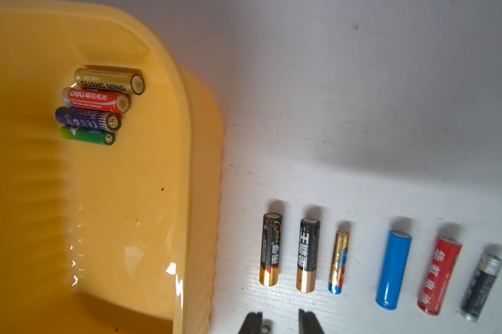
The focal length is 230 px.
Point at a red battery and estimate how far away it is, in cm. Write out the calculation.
Location: (448, 247)
Edge pixels: (426, 312), (450, 239)
Size in pixels = √((450 − 426)² + (312 − 239)²) = 77 px
Actual size ≈ 4.8 cm
Distance from the camera = focal length × actual size / size in pixels = 230 × 4.8 / 77 = 14.3 cm
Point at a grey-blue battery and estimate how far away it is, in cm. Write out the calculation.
Location: (399, 240)
Edge pixels: (384, 307), (401, 231)
Size in pixels = √((401 − 384)² + (307 − 231)²) = 78 px
Actual size ≈ 5.0 cm
Distance from the camera = focal length × actual size / size in pixels = 230 × 5.0 / 78 = 14.7 cm
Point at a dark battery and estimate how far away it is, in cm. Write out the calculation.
Location: (489, 266)
Edge pixels: (466, 318), (494, 256)
Size in pixels = √((494 − 466)² + (318 − 256)²) = 68 px
Actual size ≈ 4.2 cm
Distance from the camera = focal length × actual size / size in pixels = 230 × 4.2 / 68 = 14.2 cm
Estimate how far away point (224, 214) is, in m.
0.180
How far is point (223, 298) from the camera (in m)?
0.193
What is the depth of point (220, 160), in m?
0.167
